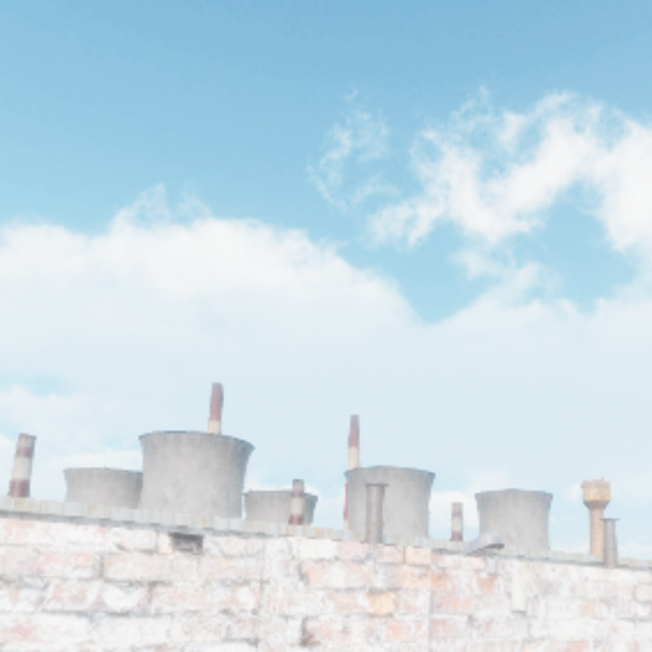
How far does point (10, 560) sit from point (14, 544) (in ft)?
0.15

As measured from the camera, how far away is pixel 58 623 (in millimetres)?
2146

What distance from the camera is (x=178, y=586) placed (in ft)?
7.72

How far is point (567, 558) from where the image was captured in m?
30.7

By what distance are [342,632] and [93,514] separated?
20.1 metres

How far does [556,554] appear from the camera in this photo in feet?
99.9

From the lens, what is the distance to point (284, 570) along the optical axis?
2388 mm

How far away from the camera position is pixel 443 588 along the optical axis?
291 centimetres

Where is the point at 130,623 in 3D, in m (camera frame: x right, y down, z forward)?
(-0.59, 0.93, 2.25)

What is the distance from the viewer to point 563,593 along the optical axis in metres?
3.28

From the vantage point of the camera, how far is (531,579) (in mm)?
3193

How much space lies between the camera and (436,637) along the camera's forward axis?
2821 millimetres

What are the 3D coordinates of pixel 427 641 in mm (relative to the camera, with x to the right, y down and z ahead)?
(377, 1187, 2555)

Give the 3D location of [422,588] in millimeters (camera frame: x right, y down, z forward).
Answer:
(365, 1002, 2611)
